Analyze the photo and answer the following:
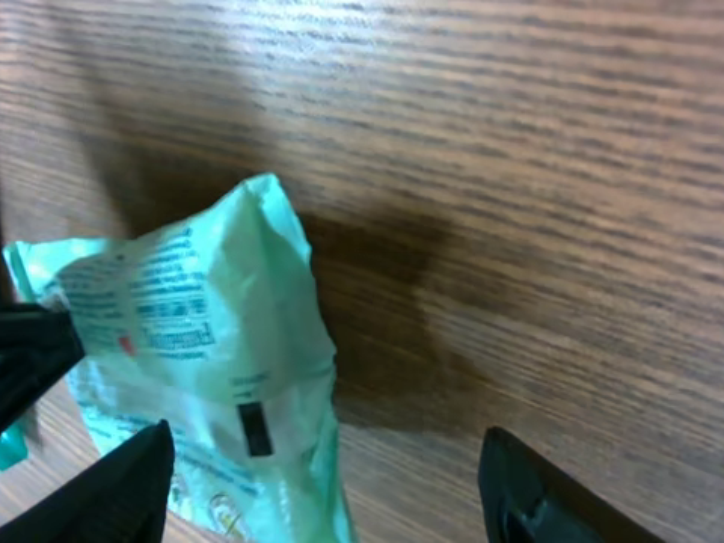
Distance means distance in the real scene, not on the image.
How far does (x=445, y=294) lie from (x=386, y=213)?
0.021 m

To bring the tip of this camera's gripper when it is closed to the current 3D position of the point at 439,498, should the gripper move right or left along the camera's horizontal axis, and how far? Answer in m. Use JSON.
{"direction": "right", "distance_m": 0.027}

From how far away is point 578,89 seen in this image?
3.29 inches

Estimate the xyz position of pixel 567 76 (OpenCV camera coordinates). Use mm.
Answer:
(34, -32, 83)

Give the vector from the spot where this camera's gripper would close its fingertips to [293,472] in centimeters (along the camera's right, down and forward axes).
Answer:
(-0.8, 0.9, 1.1)

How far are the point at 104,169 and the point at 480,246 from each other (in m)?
0.110

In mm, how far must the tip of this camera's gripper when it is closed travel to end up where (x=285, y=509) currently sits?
24

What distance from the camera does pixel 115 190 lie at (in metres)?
0.140

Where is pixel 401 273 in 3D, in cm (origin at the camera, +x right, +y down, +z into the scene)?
(0.8, 0.1, 10.8)

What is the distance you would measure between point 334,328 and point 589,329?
5.6cm

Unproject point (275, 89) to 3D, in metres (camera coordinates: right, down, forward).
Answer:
(-0.019, -0.040, 0.107)

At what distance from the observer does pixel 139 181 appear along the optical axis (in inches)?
5.29

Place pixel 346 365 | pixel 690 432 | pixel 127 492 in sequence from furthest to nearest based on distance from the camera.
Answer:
pixel 346 365 → pixel 690 432 → pixel 127 492

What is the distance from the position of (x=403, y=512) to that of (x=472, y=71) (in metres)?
0.108

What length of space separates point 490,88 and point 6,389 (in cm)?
14.4

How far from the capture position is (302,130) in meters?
0.107

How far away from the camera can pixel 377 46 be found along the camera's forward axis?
0.095 m

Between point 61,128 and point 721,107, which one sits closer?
point 721,107

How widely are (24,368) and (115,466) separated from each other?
8.3 centimetres

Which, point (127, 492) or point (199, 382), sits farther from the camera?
point (199, 382)

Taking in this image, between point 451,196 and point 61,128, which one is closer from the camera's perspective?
point 451,196

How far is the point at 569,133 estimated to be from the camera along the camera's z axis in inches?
3.38

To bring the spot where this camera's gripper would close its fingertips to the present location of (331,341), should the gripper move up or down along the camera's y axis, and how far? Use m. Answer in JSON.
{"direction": "up", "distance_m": 0.019}

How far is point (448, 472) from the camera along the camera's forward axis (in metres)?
0.119

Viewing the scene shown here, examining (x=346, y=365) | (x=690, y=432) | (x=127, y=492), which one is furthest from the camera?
(x=346, y=365)

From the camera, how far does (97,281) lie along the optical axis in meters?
0.118

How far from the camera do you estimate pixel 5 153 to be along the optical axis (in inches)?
6.24
